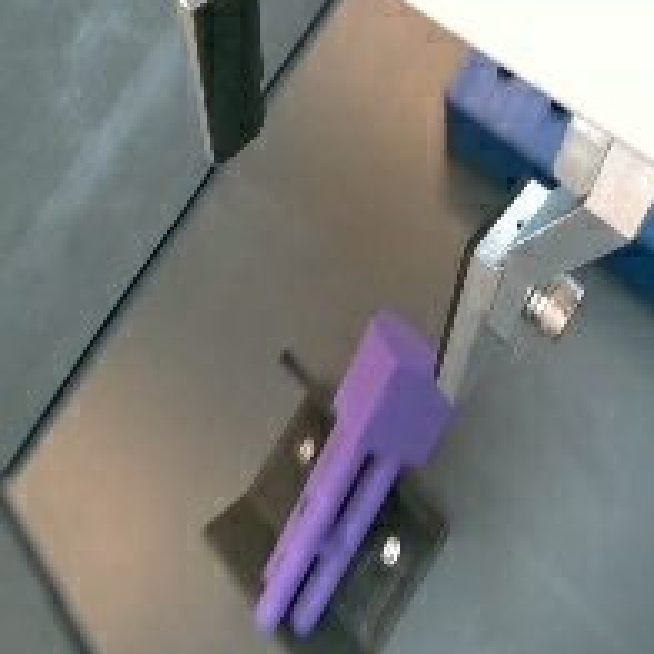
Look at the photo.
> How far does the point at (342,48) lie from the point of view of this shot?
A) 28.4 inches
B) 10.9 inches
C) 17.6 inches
C
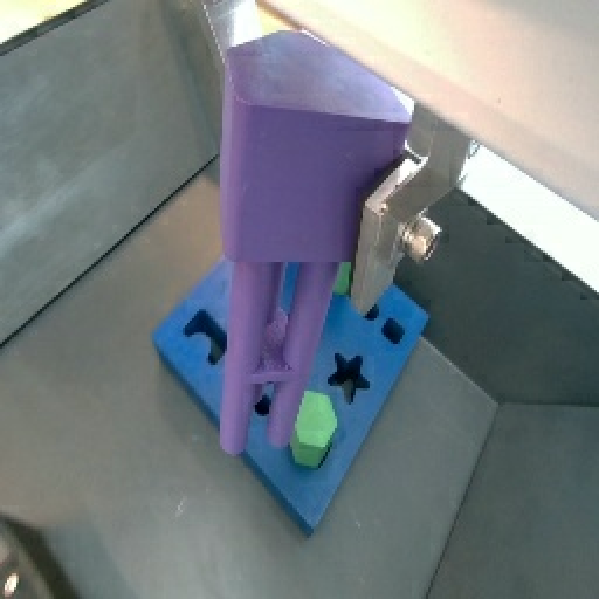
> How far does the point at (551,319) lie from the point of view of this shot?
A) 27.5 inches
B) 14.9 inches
B
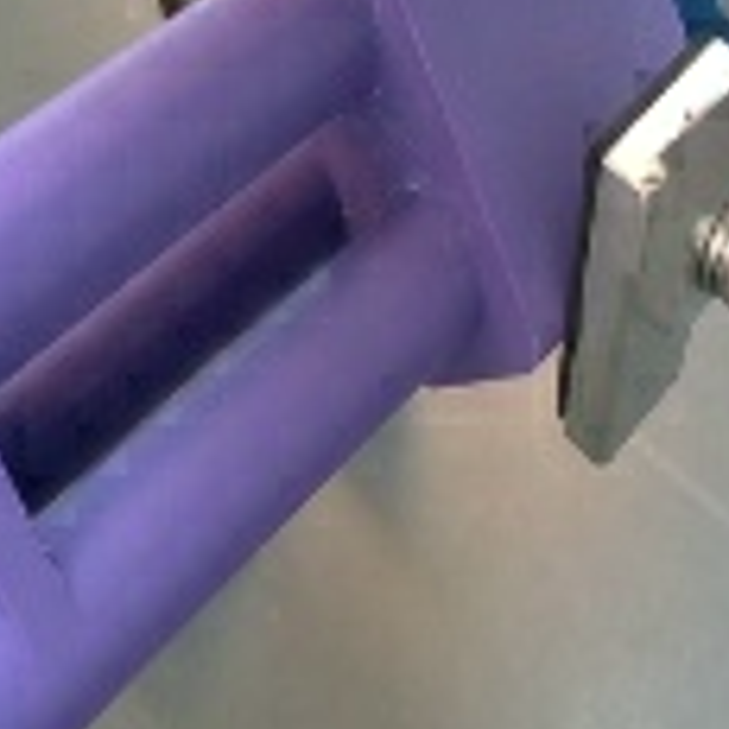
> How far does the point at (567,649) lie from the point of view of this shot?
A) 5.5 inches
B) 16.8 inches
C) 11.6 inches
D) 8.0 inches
C
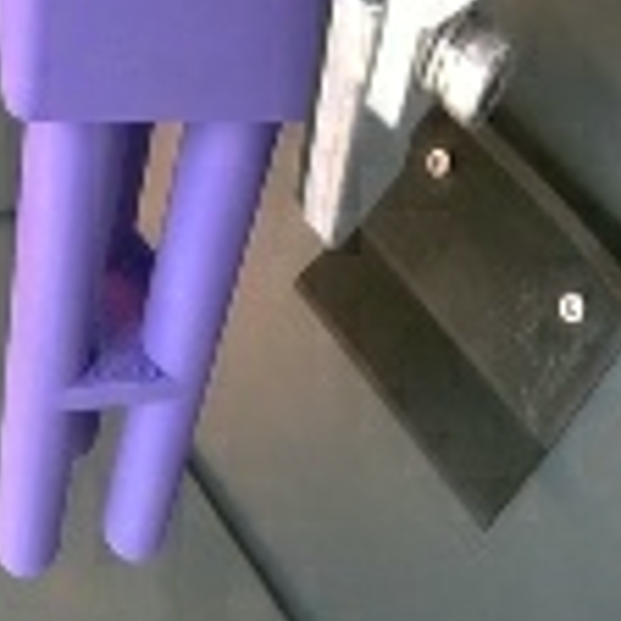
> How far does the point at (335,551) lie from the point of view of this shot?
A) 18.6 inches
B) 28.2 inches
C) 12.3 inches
A
